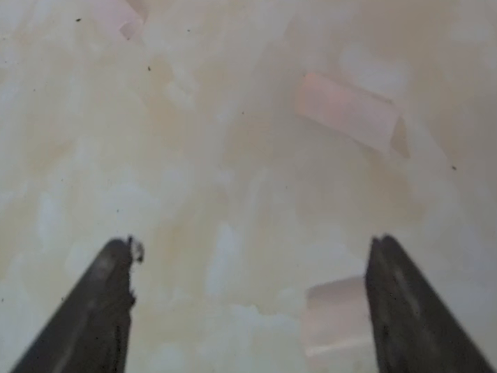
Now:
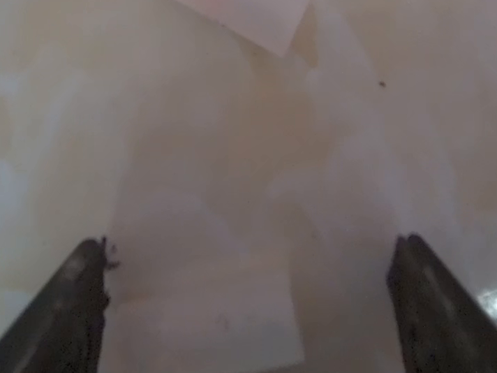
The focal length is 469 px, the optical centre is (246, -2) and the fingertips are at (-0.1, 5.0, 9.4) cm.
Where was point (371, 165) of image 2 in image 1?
[453, 223]
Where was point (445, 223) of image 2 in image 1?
out of view
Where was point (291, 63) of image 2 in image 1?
[392, 157]
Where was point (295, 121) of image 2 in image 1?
[399, 194]
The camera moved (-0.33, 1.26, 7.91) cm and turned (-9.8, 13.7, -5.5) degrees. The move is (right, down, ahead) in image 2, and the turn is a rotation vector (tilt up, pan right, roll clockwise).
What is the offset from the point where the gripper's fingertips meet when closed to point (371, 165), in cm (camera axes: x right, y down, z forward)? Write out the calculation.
Match in image 1: (453, 223)
Lens distortion: small
With the camera's turn undone = (453, 223) rotated by (9.8, -13.7, 5.5) degrees = (305, 131)
Disparity in x = 305 - 371 = -66 px
Pixels from centre = 305 - 246 = 59 px
Depth = (focal length × move right - pixels from centre × move ahead) / disparity = (469 × (-0.33) - 59 × 7.91) / (-66) = (-154.77 - 466.69) / (-66) = -621.46 / (-66) = 9.4 cm
Right of the camera ≈ 2.5 cm
Down from the camera ≈ 3.2 cm
From the fingertips = (right, down, depth) - fingertips = (2.5, 3.2, 9.4) - (-0.1, 5.0, 9.4) = (2.6, -1.8, 0.0) cm
Would closing now pinch that exact spot? maybe
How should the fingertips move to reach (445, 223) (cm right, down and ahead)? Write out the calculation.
Match in image 1: out of view, so can't triangulate
Depth ≈ 9.9 cm
Right of the camera ≈ 4.2 cm
Down from the camera ≈ 4.4 cm
From the fingertips = (right, down, depth) - fingertips = (4.2, 4.4, 9.9) - (-0.1, 5.0, 9.4) = (4.3, -0.6, 0.5) cm
Would closing now pinch that exact spot? maybe
